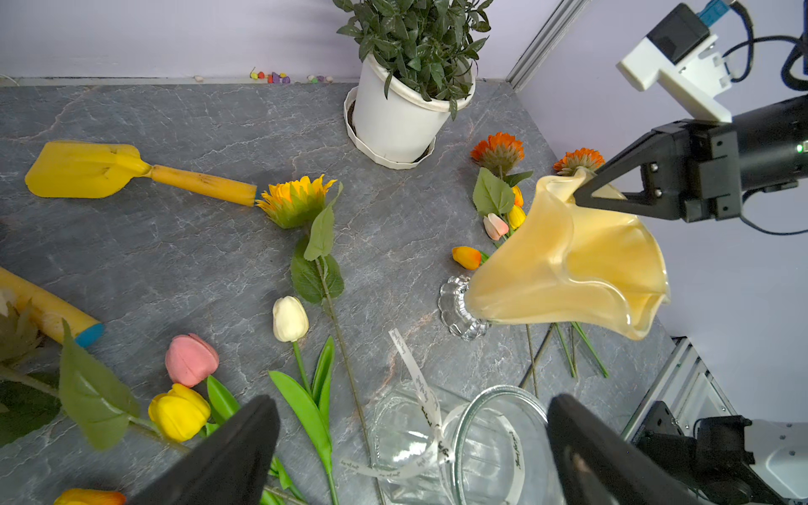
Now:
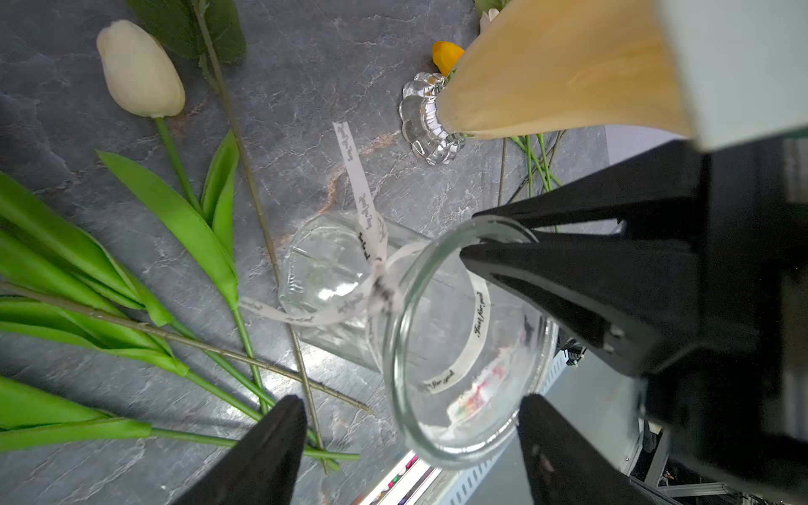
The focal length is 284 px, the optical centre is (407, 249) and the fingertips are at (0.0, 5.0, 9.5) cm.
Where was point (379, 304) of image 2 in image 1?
[443, 459]
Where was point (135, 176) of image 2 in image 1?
[283, 382]
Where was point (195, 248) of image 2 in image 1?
[309, 426]
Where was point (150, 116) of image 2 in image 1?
[290, 341]
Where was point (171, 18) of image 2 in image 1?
[310, 285]
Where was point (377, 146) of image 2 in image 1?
[421, 324]
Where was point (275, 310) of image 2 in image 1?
[368, 468]
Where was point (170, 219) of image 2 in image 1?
[296, 406]
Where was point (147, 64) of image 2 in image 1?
[295, 316]
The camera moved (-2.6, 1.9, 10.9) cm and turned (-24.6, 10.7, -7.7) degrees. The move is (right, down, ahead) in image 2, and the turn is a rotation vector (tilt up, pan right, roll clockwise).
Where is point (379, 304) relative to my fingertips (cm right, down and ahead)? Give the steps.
In image 1: (443, 459)
Lens distortion: small, but non-square pixels can throw off triangulation
Estimated depth: about 10.6 cm
Right of the camera = (x - centre x) * depth / focal length = (379 - 407) * 10.6 / 284 = -1.0 cm
Down from the camera = (y - centre y) * depth / focal length = (304 - 249) * 10.6 / 284 = 2.1 cm
From the fingertips = (right, down, depth) - fingertips = (-1.0, 2.1, 10.6) - (0.0, 5.0, 9.5) = (-1.0, -2.9, 1.1) cm
Would closing now pinch that exact spot? no
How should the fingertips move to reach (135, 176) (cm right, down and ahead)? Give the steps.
In image 1: (283, 382)
Lens distortion: small
Without the rotation = (283, 382) rotated by (24.6, -10.7, 7.7) degrees = (219, 237)
Shift in x = 219 - 135 = 84 px
Pixels from centre = 219 - 407 = -188 px
Depth = (focal length * move right - pixels from centre * move ahead) / shift = (284 * (-2.6) - (-188) * 10.9) / 84 = (-738.4 - (-2049.2)) / 84 = 1310.8 / 84 = 15.6 cm
Right of the camera: about -15.0 cm
Down from the camera: about -3.7 cm
From the fingertips = (right, down, depth) - fingertips = (-15.0, -3.7, 15.6) - (0.0, 5.0, 9.5) = (-15.0, -8.7, 6.1) cm
Would closing now pinch that exact spot? no
